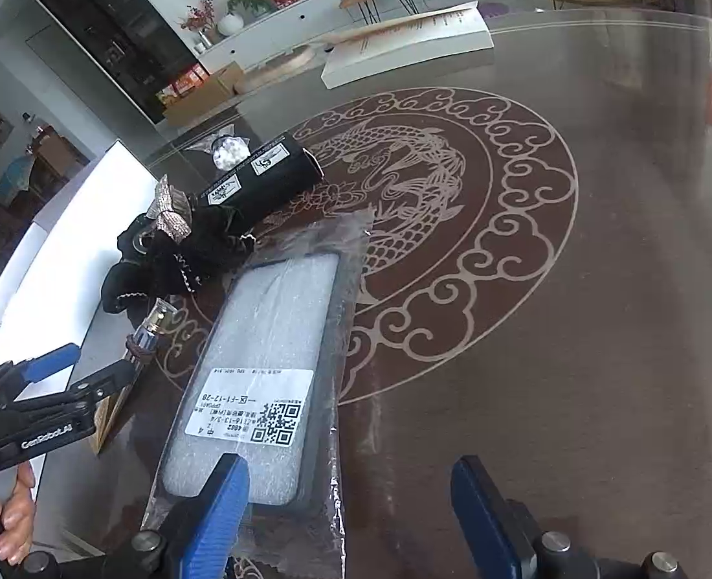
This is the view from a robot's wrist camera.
Q1. Need the farther of pixel column 434, row 537 and pixel column 474, row 146 from the camera.
A1. pixel column 474, row 146

Q2. whats closer to the camera pixel column 621, row 154 or pixel column 382, row 445
A2. pixel column 382, row 445

Q3. Please determine whether pixel column 54, row 158 is closer to the camera than pixel column 74, row 326.
A3. No

Q4. Give me the range from the camera to pixel column 321, row 533. (in mm) Just the number.
A4. 151

